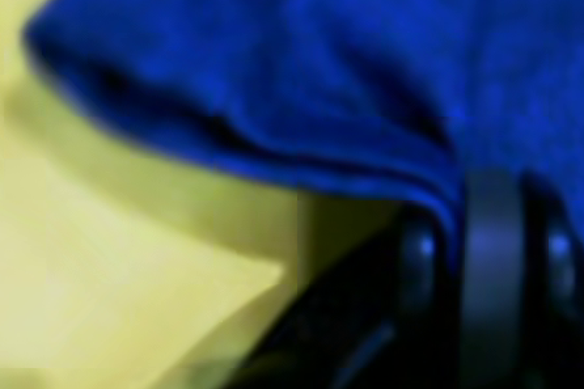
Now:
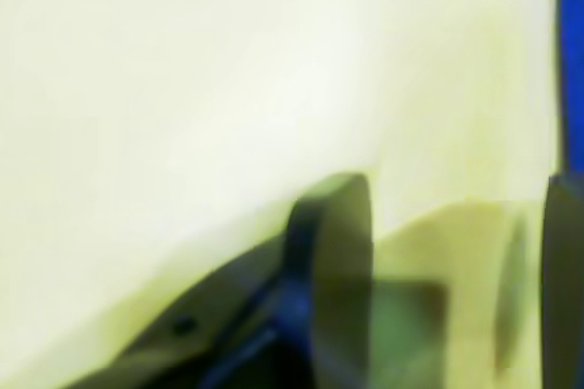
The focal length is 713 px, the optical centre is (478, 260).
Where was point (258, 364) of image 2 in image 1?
on the gripper
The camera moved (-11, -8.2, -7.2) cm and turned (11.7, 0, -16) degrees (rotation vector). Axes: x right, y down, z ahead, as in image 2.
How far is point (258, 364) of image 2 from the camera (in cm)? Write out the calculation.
In image 1: it moves with the camera, so can't triangulate
Estimated depth ≈ 8.4 cm
